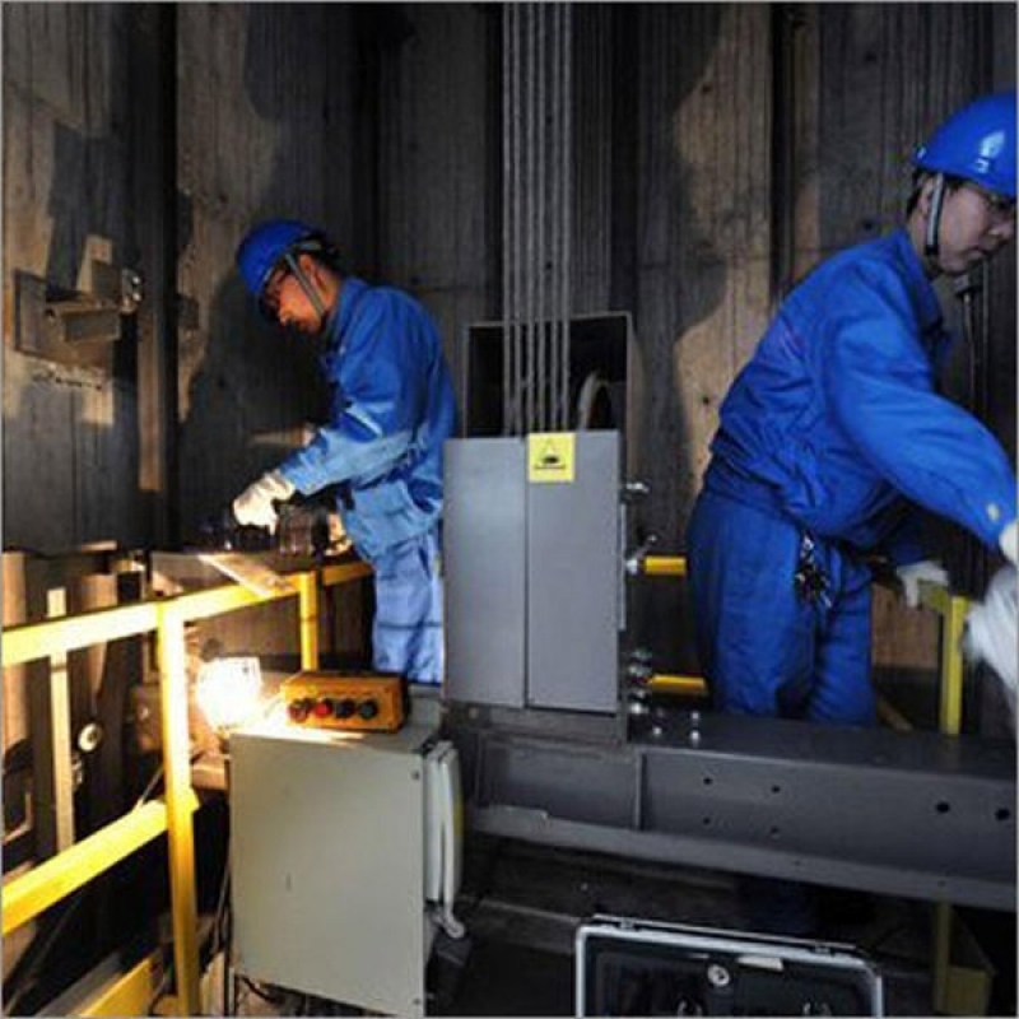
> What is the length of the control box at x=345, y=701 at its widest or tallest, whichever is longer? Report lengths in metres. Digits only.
0.23
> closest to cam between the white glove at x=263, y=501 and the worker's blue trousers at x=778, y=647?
worker's blue trousers
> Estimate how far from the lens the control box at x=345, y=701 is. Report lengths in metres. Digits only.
1.52
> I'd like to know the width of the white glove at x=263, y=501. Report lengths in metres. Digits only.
0.10
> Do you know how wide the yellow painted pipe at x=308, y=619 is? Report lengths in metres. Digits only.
0.04
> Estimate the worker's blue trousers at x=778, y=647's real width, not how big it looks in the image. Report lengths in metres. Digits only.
0.36
